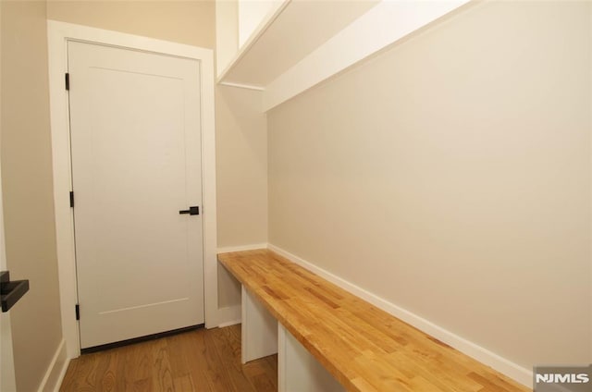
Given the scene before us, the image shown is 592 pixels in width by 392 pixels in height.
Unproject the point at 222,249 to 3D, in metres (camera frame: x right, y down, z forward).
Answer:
(-0.65, 0.47, 2.53)

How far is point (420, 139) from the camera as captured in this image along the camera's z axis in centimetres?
124

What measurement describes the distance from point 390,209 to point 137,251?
1927 mm

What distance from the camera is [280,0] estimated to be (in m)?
1.44

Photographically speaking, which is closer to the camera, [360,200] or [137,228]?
[360,200]

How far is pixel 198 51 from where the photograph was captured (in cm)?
234

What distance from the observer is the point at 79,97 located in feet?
6.63

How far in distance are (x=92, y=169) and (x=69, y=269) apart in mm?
726

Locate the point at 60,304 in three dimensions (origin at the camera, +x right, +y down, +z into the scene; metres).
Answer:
(-1.65, 0.76, 2.02)

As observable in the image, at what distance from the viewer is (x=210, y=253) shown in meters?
2.47

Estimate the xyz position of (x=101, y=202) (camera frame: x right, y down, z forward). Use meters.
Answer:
(-1.43, 0.04, 2.12)

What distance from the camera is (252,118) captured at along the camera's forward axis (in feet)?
8.49

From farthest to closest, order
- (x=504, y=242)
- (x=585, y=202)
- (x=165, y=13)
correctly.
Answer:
(x=165, y=13) > (x=504, y=242) > (x=585, y=202)

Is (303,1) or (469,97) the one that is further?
(303,1)

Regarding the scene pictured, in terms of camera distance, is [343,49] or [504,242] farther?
[343,49]

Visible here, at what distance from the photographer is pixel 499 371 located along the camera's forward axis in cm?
99

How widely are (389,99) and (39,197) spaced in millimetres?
2018

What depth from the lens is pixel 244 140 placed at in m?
2.56

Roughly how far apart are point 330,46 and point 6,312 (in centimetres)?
177

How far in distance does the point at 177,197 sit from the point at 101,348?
1257 mm

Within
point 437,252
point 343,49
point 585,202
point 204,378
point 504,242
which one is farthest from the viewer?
point 204,378

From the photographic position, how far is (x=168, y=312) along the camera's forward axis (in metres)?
2.36

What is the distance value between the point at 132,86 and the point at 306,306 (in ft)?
6.58
